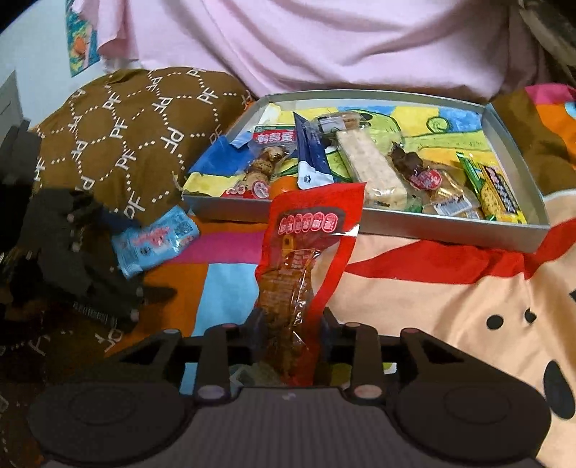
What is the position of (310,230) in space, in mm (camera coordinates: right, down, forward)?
(12, -11, 150)

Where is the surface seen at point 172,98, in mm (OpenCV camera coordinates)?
(-167, -215, 310)

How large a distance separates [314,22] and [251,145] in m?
0.282

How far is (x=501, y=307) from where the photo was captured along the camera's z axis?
15.3 centimetres

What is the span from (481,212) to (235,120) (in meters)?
0.359

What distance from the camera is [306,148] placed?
265 millimetres

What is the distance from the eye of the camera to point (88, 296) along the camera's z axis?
13.2 cm

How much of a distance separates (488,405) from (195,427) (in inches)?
2.55

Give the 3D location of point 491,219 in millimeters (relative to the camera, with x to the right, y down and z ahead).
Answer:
(166, -24, 172)

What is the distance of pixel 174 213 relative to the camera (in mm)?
268

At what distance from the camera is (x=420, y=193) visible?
0.206 metres

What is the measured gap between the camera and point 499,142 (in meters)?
0.238

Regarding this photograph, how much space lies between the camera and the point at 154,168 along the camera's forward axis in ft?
0.909

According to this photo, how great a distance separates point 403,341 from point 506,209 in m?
0.193

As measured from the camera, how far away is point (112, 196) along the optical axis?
25.5 centimetres

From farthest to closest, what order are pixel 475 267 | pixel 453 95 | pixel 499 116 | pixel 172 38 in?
pixel 172 38 > pixel 453 95 > pixel 499 116 > pixel 475 267

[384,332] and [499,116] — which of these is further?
[499,116]

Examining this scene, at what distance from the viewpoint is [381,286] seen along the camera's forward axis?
0.657 ft

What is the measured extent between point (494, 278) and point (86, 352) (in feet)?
1.144

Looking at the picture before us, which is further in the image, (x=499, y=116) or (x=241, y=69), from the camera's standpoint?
(x=241, y=69)

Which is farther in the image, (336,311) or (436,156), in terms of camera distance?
(436,156)

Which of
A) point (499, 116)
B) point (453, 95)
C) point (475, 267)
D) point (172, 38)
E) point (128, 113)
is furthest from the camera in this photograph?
point (172, 38)

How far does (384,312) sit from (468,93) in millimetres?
413
